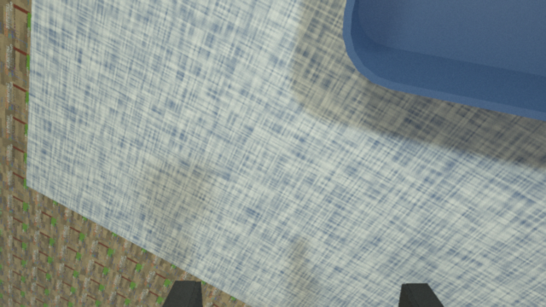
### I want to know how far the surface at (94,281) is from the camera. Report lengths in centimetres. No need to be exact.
In camera coordinates, the surface at (94,281) has a depth of 194 centimetres.

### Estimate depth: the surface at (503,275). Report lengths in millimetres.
From the viewpoint of this photo, the surface at (503,275) is 259 millimetres away.

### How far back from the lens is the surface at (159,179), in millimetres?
The surface at (159,179) is at a depth of 304 millimetres.

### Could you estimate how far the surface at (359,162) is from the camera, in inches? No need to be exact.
Relative to the camera, the surface at (359,162) sits at a depth of 10 inches.

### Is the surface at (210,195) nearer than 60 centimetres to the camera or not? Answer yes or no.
yes

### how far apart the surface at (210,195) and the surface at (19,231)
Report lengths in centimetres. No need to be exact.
Measured in 3D, the distance from the surface at (210,195) to the surface at (19,231) is 213 centimetres.

